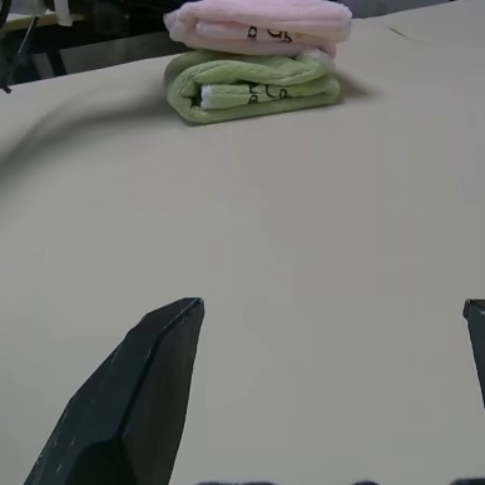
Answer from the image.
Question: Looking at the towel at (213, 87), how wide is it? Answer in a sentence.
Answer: The towel at (213, 87) is roughly 5.6 centimetres across.

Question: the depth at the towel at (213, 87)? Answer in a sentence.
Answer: The image puts the towel at (213, 87) at a depth of 48.1 centimetres.

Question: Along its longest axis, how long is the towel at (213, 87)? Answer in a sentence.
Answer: Measured end to end, the towel at (213, 87) is approximately 17.0 centimetres.

